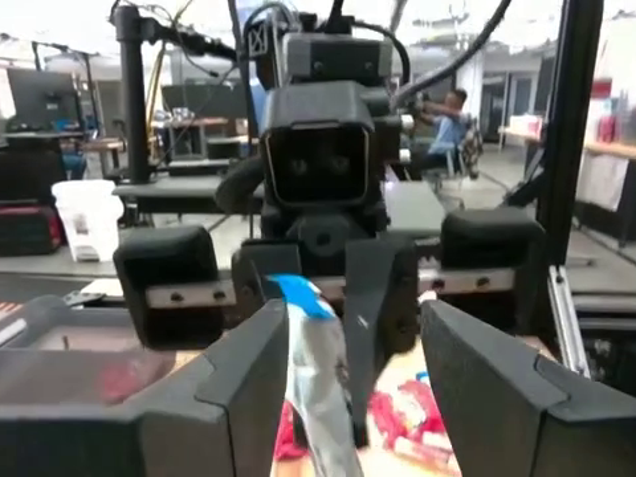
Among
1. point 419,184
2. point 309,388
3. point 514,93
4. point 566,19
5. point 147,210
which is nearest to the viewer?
point 309,388

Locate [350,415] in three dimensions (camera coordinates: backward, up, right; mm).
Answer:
(-130, -54, 10)

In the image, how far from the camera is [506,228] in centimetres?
18.0

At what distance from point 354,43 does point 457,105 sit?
4.083 meters

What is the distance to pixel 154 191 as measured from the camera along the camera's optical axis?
98.7 centimetres

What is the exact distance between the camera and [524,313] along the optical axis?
198 millimetres

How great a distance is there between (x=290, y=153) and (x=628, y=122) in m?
2.138

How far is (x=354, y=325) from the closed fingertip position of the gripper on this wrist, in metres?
0.049

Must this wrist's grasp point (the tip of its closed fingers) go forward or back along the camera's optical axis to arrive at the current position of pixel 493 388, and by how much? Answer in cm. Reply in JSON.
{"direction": "back", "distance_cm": 3.8}

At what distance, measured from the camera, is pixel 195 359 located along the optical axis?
0.072 meters

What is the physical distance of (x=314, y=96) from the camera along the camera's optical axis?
18.9 cm

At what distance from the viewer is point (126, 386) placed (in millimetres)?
456

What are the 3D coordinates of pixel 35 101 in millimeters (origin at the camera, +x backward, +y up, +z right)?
(-3919, 1262, -2603)

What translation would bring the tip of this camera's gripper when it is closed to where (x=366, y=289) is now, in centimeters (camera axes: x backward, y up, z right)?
(-5.9, 0.0, 0.9)

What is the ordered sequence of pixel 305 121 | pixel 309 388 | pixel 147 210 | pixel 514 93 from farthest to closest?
pixel 514 93 → pixel 147 210 → pixel 305 121 → pixel 309 388

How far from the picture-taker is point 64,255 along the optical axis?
12.101 ft

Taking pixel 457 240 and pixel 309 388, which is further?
pixel 457 240

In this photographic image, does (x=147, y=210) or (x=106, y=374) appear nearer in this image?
(x=106, y=374)

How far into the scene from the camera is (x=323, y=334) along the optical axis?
0.385 feet

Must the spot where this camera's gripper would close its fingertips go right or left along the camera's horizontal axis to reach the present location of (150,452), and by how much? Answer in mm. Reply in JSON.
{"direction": "left", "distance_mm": 25}

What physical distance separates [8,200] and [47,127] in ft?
2.516

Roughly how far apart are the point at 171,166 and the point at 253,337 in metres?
1.143

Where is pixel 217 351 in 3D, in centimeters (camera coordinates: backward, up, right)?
(-7.5, -2.0, -1.7)

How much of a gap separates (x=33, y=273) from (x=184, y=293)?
375.5 cm

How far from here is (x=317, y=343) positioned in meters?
0.118

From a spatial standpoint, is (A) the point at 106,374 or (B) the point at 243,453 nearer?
(B) the point at 243,453

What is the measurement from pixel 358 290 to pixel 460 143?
413.6 centimetres
